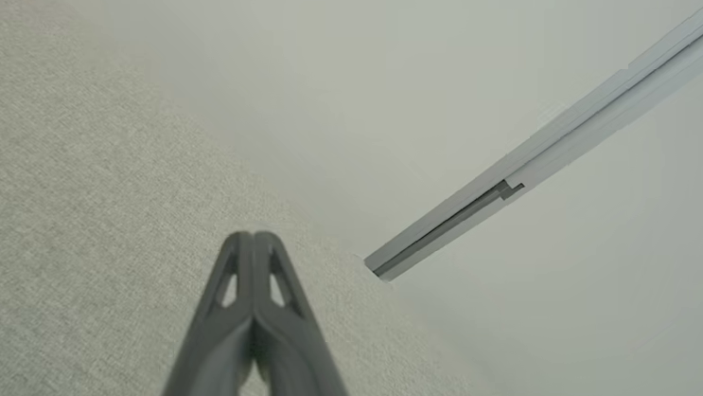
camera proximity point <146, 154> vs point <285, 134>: point <146, 154>
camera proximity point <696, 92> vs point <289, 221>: point <289, 221>
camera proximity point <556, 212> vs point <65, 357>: point <65, 357>
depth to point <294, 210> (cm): 43.6
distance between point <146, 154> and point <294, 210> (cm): 16.3
